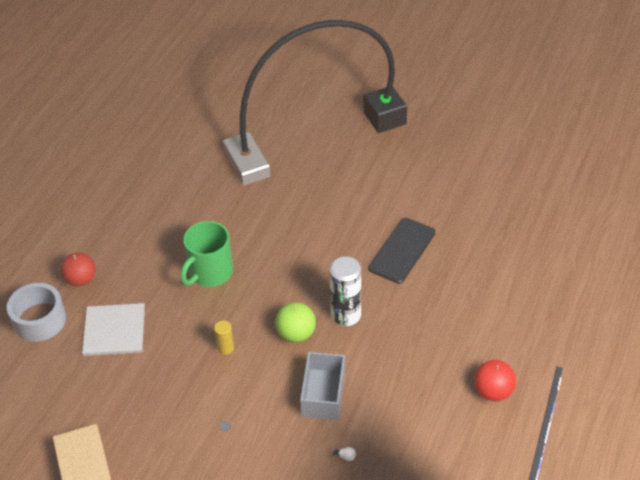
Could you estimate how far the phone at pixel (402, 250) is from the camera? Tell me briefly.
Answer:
Approximately 6.9 ft.
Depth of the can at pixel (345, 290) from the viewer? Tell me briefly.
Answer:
The depth is 6.3 ft.
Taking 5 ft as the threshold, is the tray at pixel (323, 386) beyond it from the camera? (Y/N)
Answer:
Y.
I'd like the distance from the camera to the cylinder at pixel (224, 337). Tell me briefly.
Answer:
I'd say 6.3 ft.
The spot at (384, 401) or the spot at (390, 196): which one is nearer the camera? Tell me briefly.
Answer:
The closer one is the spot at (384, 401).
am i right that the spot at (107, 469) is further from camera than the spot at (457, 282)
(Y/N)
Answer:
N.
